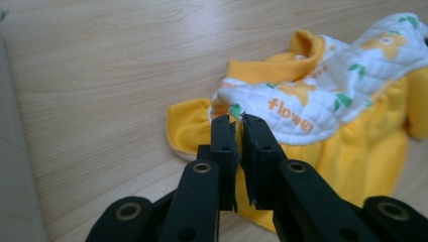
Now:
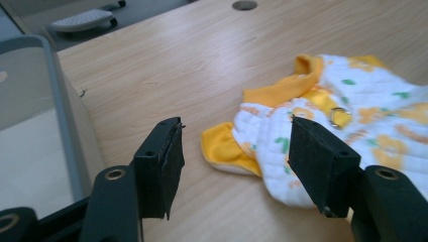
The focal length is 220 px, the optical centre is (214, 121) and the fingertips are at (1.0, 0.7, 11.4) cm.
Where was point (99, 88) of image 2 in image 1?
[29, 14]
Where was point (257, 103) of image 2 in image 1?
[244, 81]
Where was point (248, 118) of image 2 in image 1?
[229, 98]
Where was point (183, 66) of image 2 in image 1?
[155, 10]
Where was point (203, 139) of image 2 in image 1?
[170, 116]
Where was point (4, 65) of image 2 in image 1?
out of view
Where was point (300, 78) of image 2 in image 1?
[298, 59]
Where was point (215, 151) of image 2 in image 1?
[183, 134]
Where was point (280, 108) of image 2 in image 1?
[268, 91]
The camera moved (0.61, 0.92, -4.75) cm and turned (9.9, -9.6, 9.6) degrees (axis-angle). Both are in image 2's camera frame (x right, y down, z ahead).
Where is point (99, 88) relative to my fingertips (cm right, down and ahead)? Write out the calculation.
Match in image 1: (29, 14)
Lens distortion: small
Without the rotation = (29, 14) rotated by (-9.9, 9.6, -9.6) degrees = (82, 90)
Shift in x = 82 - 99 = -17 px
Pixels from centre = 82 - 214 = -132 px
Depth = (focal length * move right - pixels from centre * move ahead) / shift = (220 * 0.61 - (-132) * (-4.75)) / (-17) = (134.2 - 627) / (-17) = -492.8 / (-17) = 29.0 cm
Right of the camera = (x - centre x) * depth / focal length = (99 - 214) * 29.0 / 220 = -15.2 cm
Down from the camera = (y - centre y) * depth / focal length = (88 - 121) * 29.0 / 220 = -4.3 cm
Offset = (right, down, depth) - fingertips = (-15.2, -4.3, 29.0) - (1.0, 0.7, 11.4) = (-16.2, -5.0, 17.6) cm
If I closed now, would that point be between the fingertips? no
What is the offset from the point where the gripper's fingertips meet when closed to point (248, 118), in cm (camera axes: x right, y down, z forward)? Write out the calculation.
Match in image 1: (229, 98)
Lens distortion: small
Without the rotation = (229, 98) rotated by (-9.9, 9.6, -9.6) degrees = (266, 131)
Shift in x = 266 - 248 = 18 px
Pixels from centre = 266 - 214 = 52 px
Depth = (focal length * move right - pixels from centre * move ahead) / shift = (220 * 0.61 - 52 * (-4.75)) / 18 = (134.2 - (-247)) / 18 = 381.2 / 18 = 21.2 cm
Right of the camera = (x - centre x) * depth / focal length = (248 - 214) * 21.2 / 220 = 3.3 cm
Down from the camera = (y - centre y) * depth / focal length = (118 - 121) * 21.2 / 220 = -0.3 cm
Offset = (right, down, depth) - fingertips = (3.3, -0.3, 21.2) - (1.0, 0.7, 11.4) = (2.3, -1.0, 9.8) cm
If I closed now, would that point be between the fingertips? no
